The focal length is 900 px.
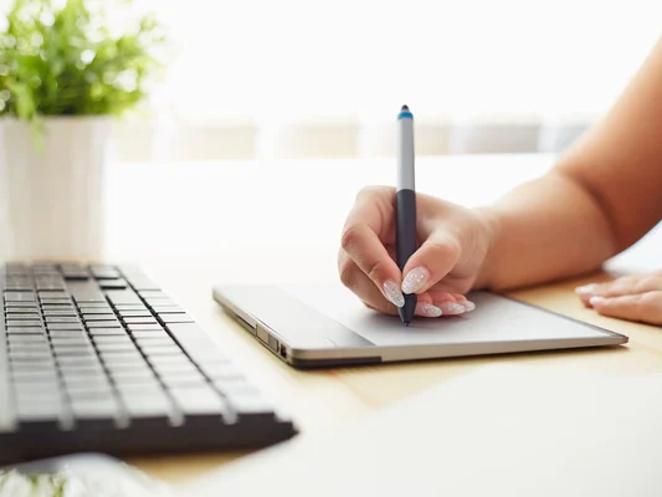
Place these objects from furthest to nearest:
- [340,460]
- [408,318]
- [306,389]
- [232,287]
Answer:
[232,287]
[408,318]
[306,389]
[340,460]

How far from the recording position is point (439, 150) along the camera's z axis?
1730 mm

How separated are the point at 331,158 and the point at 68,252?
67 centimetres

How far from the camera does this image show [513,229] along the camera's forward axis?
2.98 feet

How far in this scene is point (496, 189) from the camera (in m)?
1.63

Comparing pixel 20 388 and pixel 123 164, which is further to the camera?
pixel 123 164

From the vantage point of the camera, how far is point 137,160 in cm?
145

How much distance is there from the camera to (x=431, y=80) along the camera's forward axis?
65.7 inches

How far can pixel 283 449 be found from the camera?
1.41ft

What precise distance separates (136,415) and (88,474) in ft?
0.14

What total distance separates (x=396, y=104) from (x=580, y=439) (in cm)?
125

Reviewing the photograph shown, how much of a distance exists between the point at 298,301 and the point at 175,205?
718 mm

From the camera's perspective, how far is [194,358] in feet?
1.70

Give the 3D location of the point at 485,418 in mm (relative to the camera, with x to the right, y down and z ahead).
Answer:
(81, 89, 471)

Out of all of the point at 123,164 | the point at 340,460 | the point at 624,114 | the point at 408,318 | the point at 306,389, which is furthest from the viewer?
the point at 123,164

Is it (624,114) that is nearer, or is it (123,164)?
(624,114)

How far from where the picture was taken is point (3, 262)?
3.28 ft

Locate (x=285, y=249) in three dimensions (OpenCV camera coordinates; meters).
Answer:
(-0.06, 0.00, 1.15)

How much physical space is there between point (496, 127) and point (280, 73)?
1.66 ft

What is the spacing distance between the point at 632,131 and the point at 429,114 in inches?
28.2

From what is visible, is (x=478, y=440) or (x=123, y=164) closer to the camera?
(x=478, y=440)

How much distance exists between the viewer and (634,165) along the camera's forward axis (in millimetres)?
1007

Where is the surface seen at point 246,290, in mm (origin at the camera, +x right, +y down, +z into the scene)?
(-76, 37, 804)
